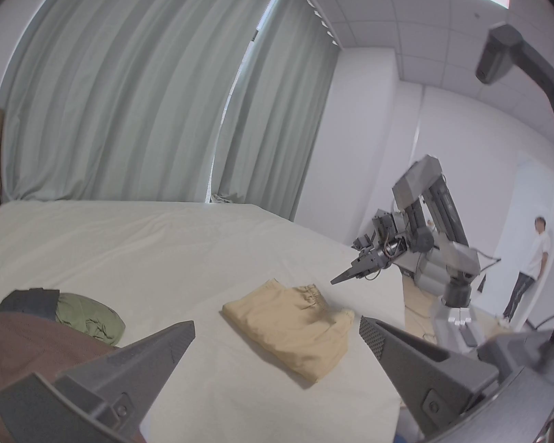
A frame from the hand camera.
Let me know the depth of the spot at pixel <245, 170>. 1.63 m.
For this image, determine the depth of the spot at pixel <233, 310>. 0.34 m.
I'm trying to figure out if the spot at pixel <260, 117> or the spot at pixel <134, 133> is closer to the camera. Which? The spot at pixel <134, 133>.
